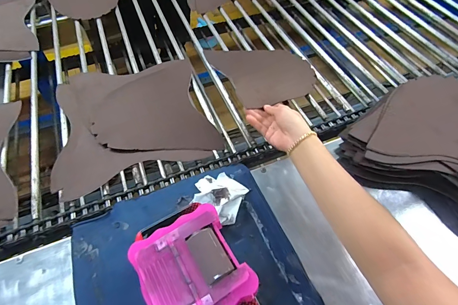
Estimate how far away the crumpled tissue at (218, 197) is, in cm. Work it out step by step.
Opposite edges: (195, 184), (237, 213)
True span ≈ 8.3 cm
Span in pixels = √((237 − 195)² + (213 − 184)²) = 51 px
Focal length ≈ 290 px
Depth = focal length × true span ÷ span in pixels = 290 × 8.3 ÷ 51 = 47.2 cm
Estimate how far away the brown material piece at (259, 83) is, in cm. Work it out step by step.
Opposite edges: (211, 66), (311, 66)
True span ≈ 24.1 cm
Span in pixels = 311 − 211 = 100 px
Depth = focal length × true span ÷ span in pixels = 290 × 24.1 ÷ 100 = 69.9 cm
